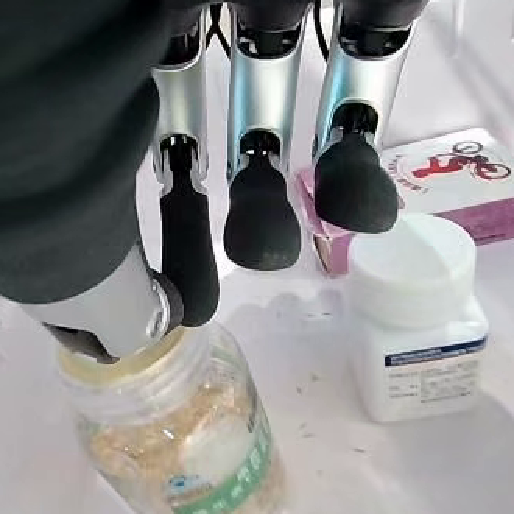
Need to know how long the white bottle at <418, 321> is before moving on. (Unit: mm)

close to 72 millimeters

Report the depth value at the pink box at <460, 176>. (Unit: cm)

It's 24.1 centimeters away.

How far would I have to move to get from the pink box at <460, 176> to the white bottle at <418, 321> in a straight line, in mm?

They're about 129 millimeters apart.

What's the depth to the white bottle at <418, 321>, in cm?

I'd estimate 14.6 centimeters.

